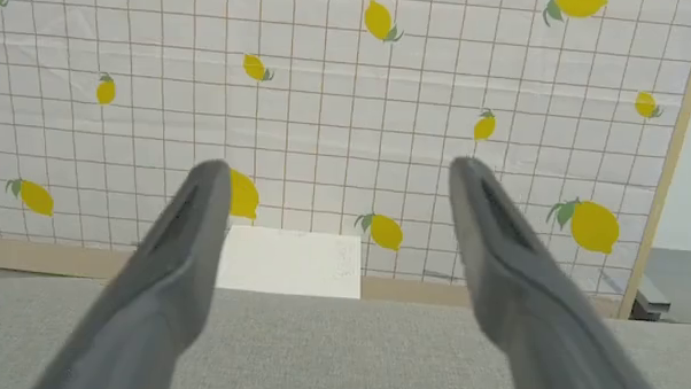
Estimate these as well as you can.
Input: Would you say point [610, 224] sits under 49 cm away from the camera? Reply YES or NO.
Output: NO
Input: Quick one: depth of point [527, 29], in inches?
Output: Approximately 31.6 in
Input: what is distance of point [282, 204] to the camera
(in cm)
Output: Approximately 92.6 cm
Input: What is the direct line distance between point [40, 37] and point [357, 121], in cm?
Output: Approximately 49.8 cm
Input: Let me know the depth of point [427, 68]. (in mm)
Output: Approximately 827 mm
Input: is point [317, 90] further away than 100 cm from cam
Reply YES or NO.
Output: NO
